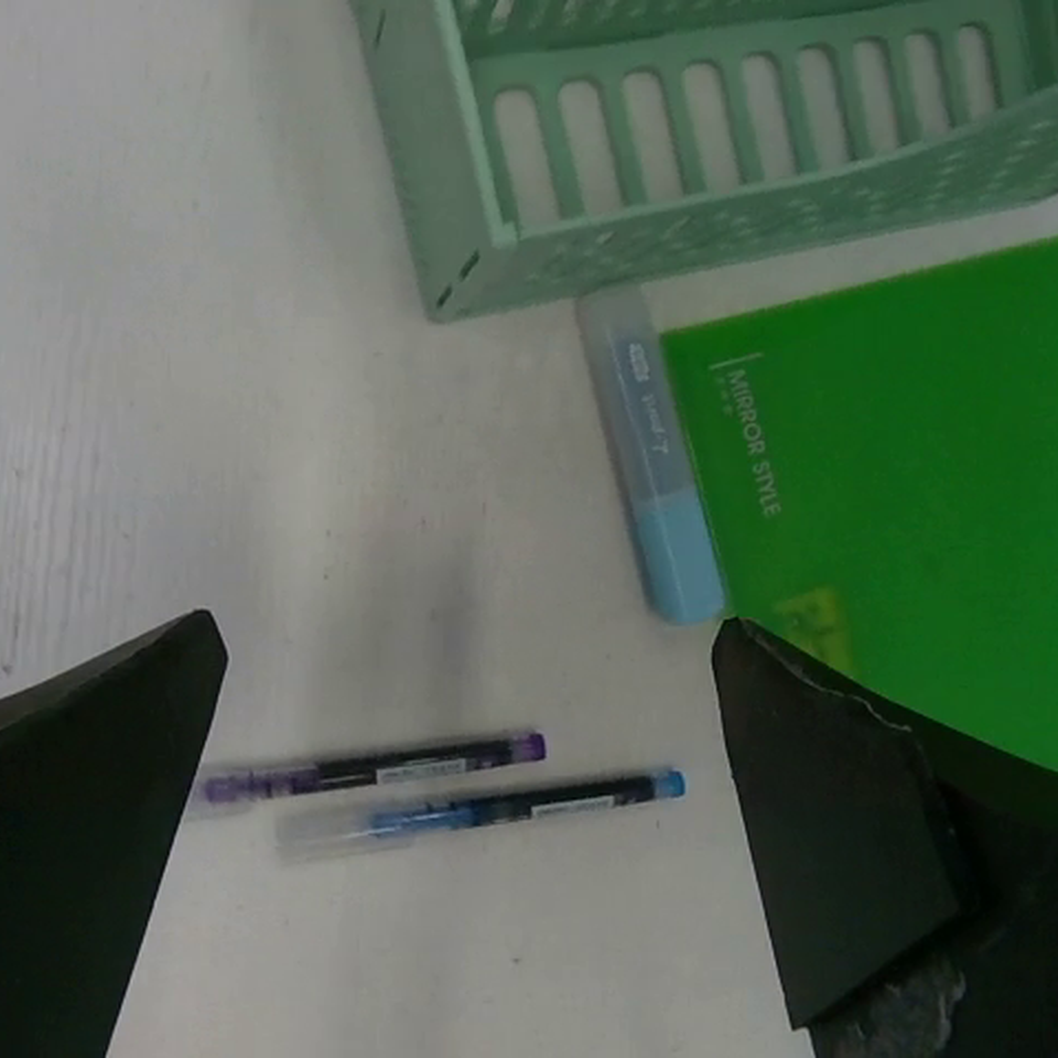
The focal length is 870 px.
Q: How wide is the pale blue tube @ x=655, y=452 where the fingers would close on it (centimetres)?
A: 2.5 cm
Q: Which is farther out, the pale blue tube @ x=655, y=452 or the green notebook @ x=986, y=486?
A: the green notebook
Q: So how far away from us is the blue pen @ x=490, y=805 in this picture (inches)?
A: 11.5 in
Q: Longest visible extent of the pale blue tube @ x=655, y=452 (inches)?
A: 4.6 in
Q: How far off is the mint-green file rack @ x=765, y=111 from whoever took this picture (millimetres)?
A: 313 mm
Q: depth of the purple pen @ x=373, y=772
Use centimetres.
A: 28.0 cm
